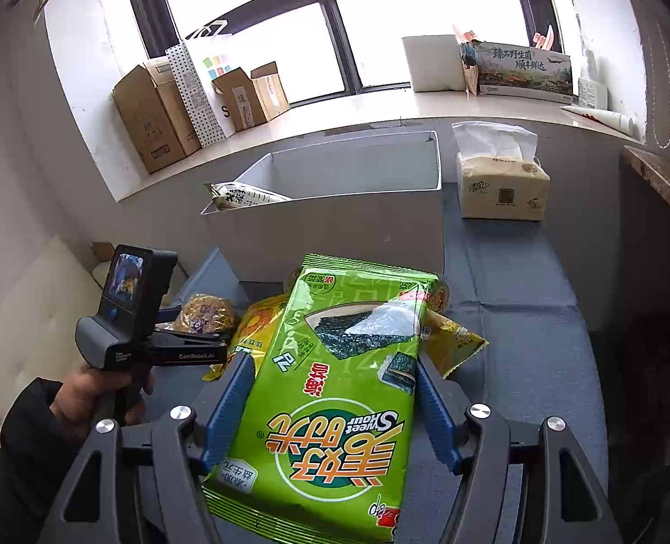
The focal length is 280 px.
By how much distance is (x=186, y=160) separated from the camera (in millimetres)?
724

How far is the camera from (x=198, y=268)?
46.4cm

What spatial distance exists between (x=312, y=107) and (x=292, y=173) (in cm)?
48.0

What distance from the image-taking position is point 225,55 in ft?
2.42

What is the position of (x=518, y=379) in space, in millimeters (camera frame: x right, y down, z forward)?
(164, 94, 197)

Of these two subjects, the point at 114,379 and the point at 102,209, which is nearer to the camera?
the point at 114,379

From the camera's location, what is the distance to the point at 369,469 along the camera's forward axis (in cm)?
7.8

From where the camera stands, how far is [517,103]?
456 mm

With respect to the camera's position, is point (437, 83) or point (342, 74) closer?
point (437, 83)

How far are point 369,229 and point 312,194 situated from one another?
255 mm

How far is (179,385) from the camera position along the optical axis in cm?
28.1

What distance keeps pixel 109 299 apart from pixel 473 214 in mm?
465

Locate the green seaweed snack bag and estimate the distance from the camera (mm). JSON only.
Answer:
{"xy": [333, 392], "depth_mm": 99}

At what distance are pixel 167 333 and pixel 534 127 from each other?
24.08 inches

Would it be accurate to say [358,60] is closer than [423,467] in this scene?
No

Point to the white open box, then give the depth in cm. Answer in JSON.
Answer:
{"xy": [333, 224], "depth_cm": 28.2}

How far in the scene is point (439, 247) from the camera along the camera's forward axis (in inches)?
10.43

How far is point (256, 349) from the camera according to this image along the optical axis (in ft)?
0.82

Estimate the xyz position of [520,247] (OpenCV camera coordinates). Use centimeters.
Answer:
(24.7, -3.5, 31.2)
